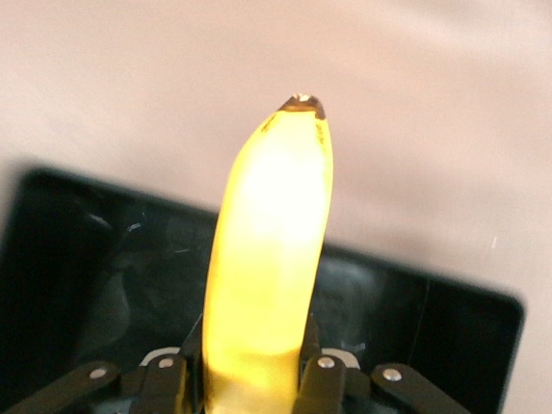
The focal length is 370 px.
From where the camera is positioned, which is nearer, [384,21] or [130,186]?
[130,186]

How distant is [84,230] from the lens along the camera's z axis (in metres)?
0.29

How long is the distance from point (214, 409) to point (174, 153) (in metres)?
0.22

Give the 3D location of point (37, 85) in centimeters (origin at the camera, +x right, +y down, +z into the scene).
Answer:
(-18.8, -9.6, 29.3)

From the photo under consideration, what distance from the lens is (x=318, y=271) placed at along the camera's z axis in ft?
1.04

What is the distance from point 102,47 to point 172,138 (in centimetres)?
9.1

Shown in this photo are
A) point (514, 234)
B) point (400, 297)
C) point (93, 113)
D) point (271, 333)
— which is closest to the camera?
point (271, 333)

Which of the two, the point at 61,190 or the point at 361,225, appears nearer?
the point at 61,190

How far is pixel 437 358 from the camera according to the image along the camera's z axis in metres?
0.30

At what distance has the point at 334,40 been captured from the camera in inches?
12.70

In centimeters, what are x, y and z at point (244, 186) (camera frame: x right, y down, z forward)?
(-0.9, -0.6, 11.1)

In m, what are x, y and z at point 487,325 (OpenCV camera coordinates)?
(0.160, 0.090, 0.278)

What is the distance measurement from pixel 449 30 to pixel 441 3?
1.00 inches

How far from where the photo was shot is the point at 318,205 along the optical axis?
0.366 ft

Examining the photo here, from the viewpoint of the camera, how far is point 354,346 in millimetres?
319

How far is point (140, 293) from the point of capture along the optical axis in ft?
0.98

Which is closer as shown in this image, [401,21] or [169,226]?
[169,226]

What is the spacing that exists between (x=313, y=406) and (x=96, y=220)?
257 millimetres

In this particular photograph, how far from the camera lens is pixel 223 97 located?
1.019 ft

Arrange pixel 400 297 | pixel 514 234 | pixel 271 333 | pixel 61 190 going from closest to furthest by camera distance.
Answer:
1. pixel 271 333
2. pixel 61 190
3. pixel 400 297
4. pixel 514 234

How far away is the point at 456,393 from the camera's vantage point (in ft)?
0.93

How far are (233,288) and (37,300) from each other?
0.22 m

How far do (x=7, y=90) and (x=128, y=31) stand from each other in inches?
4.12
